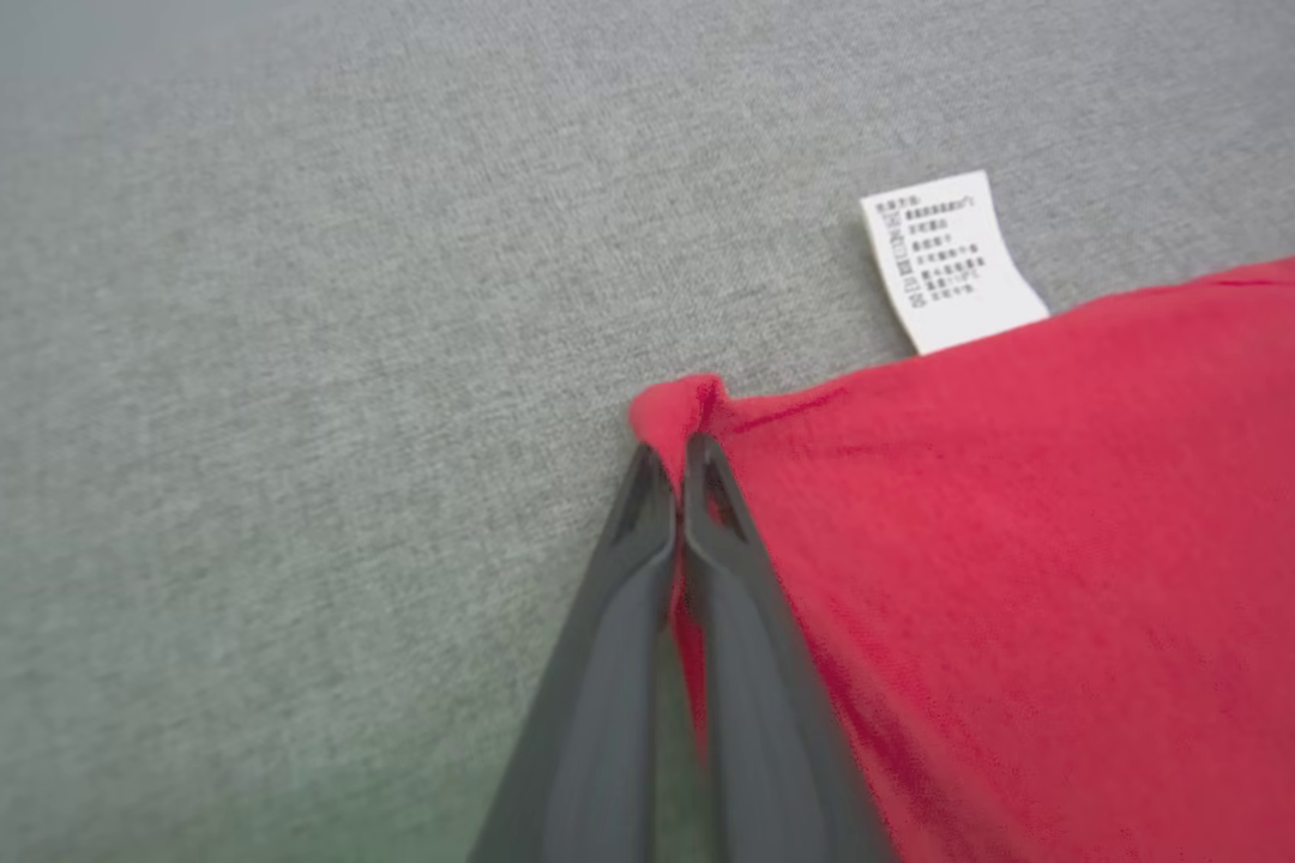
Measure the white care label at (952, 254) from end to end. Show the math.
True span: about 3.1 cm
Opposite edges: (929, 182), (978, 336)
Apparent span = sqrt((978 - 929)^2 + (336 - 182)^2) = 162 px
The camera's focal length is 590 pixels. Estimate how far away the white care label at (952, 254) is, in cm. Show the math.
Depth = focal length * true span / apparent span = 590 * 3.1 / 162 = 11.3 cm
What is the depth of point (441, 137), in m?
0.124
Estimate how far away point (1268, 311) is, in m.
0.110
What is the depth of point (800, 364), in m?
0.105
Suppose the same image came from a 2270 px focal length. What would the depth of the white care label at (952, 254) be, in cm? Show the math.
Depth = focal length * true span / apparent span = 2270 * 3.1 / 162 = 43.4 cm
